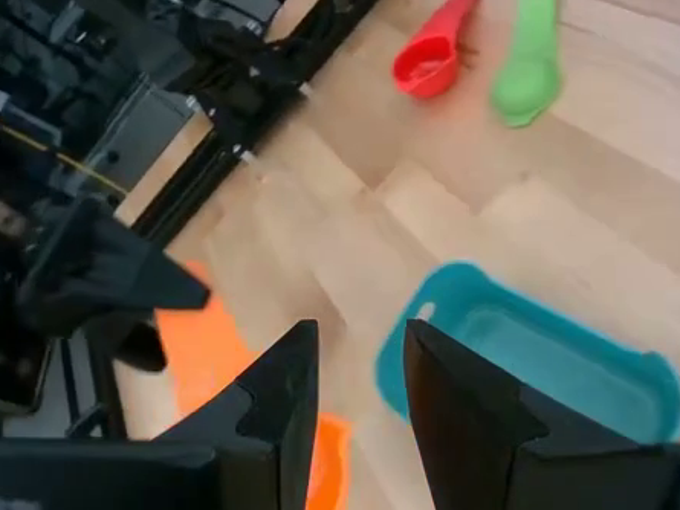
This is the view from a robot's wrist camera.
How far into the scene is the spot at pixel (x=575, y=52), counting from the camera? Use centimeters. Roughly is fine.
40 cm
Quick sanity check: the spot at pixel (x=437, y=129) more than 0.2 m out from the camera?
yes
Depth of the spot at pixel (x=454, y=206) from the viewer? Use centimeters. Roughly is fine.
41 cm
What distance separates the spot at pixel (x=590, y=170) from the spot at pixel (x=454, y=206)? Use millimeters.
101 mm
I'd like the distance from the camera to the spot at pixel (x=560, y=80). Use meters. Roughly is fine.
0.40 m
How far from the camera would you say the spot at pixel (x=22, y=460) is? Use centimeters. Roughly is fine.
3 cm
